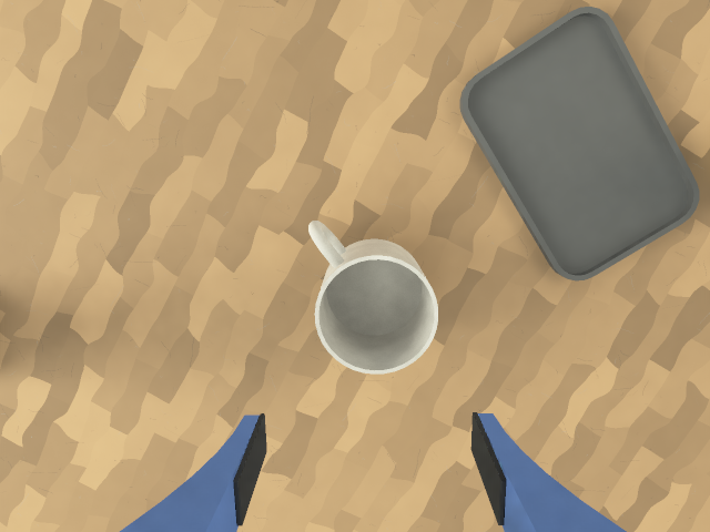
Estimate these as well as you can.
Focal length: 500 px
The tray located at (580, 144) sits 16.3 inches from the camera.
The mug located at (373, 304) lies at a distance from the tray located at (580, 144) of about 8.6 inches.
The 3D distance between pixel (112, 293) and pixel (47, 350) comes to 3.4 inches.
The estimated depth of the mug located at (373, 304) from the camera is 17.4 inches.
